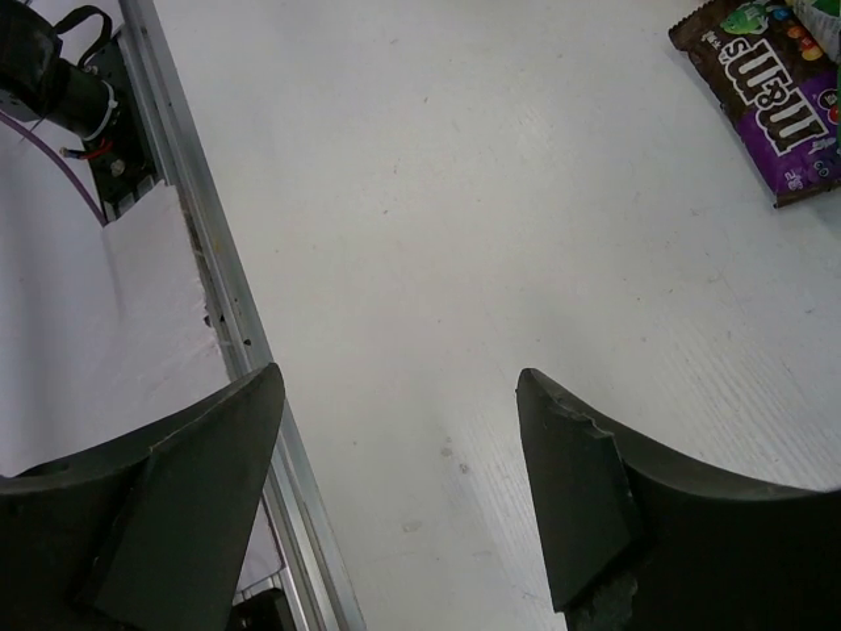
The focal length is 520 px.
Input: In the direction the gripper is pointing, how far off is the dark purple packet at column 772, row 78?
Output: 19.0 cm
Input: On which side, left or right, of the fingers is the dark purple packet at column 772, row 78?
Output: right
